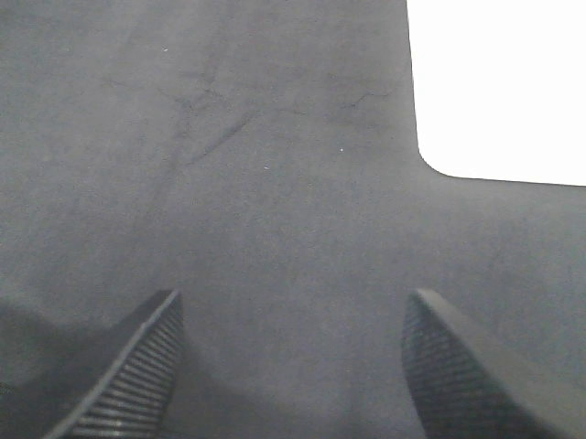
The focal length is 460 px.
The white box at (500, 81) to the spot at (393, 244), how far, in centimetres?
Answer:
22.9
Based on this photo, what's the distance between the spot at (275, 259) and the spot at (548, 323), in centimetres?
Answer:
20.3
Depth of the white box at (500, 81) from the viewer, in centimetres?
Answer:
46.9
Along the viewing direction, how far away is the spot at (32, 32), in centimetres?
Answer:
50.2
